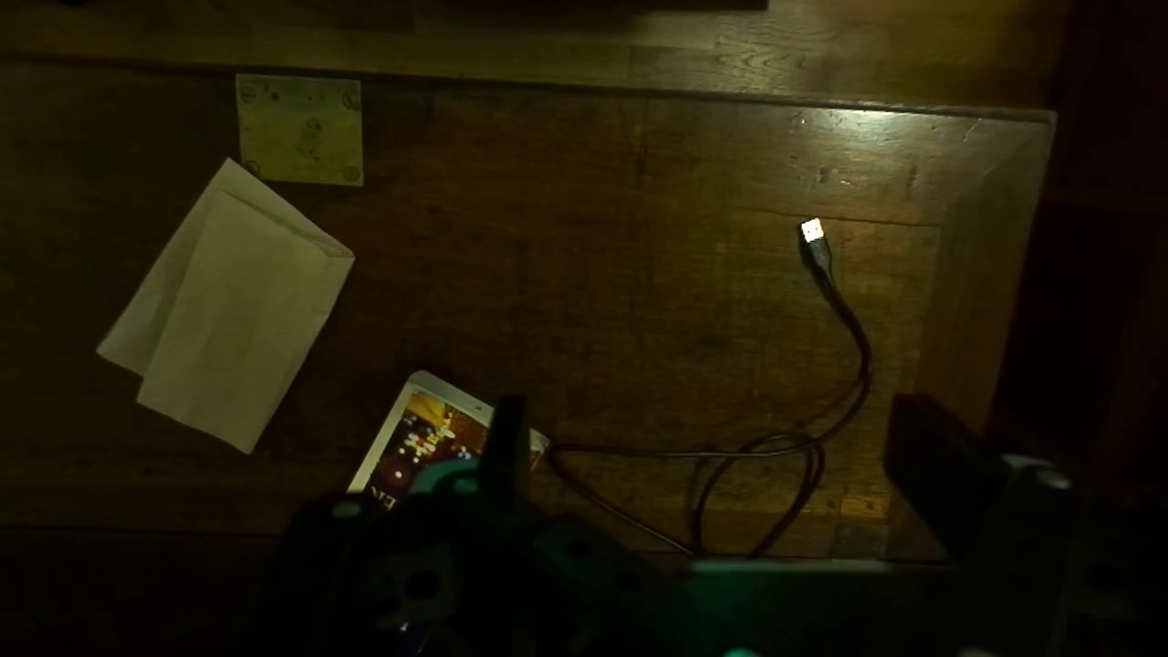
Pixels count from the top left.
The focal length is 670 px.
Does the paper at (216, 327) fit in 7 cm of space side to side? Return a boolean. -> False
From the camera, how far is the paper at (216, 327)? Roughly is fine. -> That's 0.46 m.
